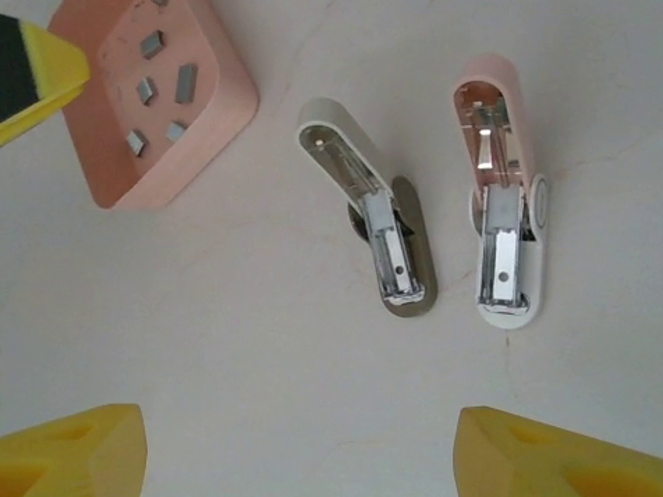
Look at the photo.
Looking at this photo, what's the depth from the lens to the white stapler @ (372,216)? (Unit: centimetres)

About 26.2 cm

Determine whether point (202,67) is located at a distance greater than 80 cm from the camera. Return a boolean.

False

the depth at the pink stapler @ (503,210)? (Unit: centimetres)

About 23.2 cm

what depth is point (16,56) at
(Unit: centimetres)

About 23.2 cm

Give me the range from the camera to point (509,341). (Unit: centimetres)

About 24.8 cm

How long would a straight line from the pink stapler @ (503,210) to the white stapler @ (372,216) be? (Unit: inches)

About 2.4 in

